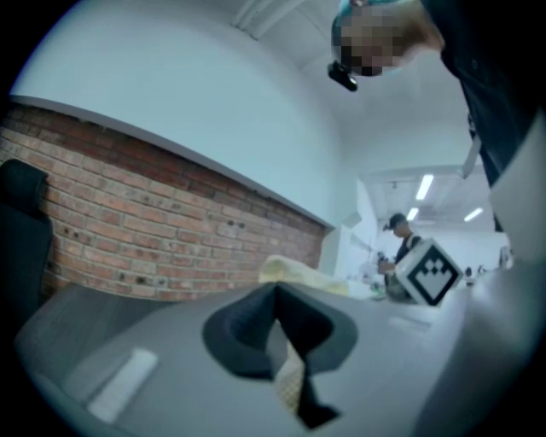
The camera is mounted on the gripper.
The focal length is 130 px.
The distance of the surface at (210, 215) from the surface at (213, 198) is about 0.088 m.
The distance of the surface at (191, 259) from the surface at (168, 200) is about 0.289 m.
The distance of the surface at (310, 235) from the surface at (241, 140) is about 0.999 m.
